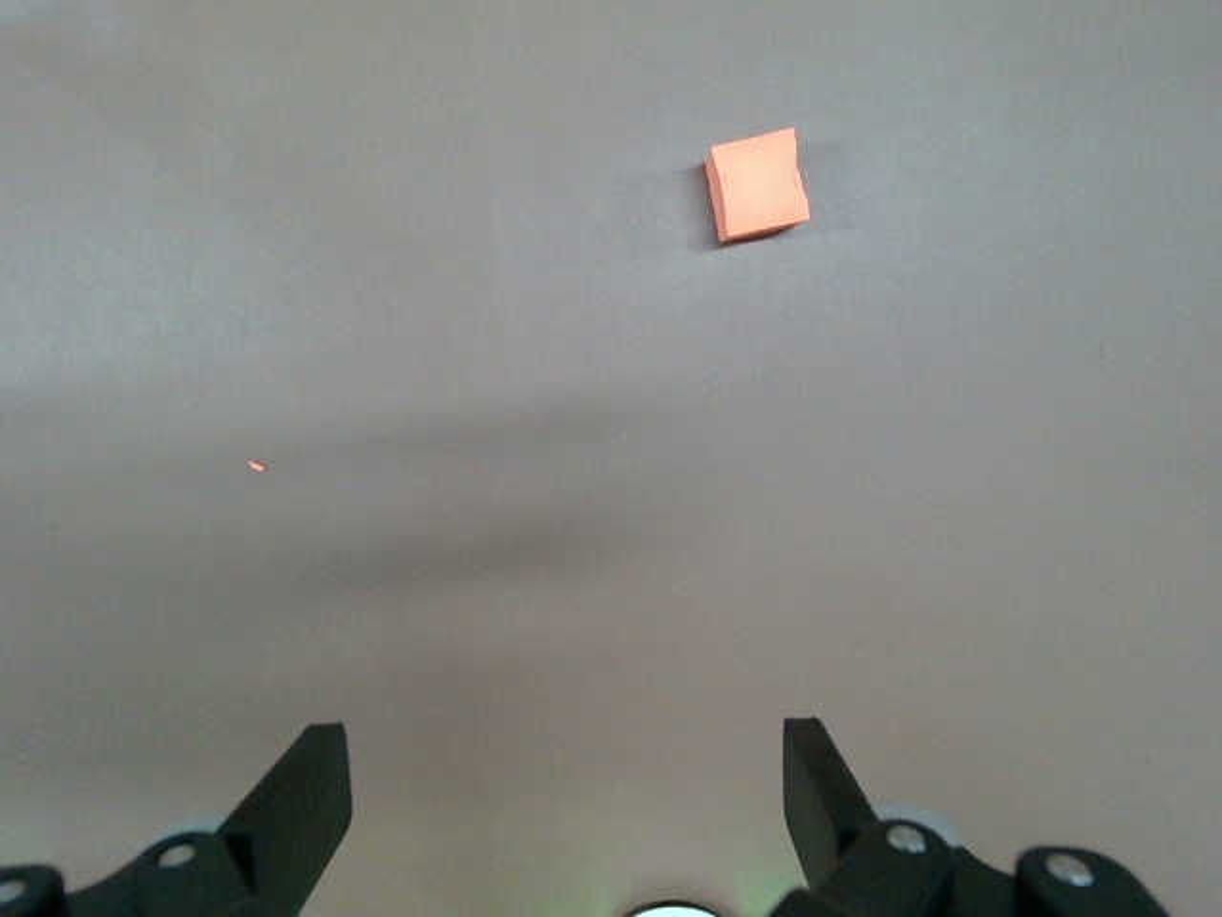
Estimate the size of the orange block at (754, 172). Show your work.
True size: about 6.5 cm
Edges: (748, 139), (766, 231)
Size in pixels = sqrt((766 - 748)^2 + (231 - 139)^2) = 94 px
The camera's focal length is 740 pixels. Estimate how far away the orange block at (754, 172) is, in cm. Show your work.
Distance from the camera = focal length * true size / size in pixels = 740 * 6.5 / 94 = 51.2 cm
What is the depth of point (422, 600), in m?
0.658
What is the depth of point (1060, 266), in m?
0.570
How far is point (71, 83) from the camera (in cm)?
57.6
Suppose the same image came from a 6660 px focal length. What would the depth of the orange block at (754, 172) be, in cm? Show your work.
Distance from the camera = focal length * true size / size in pixels = 6660 * 6.5 / 94 = 460.5 cm
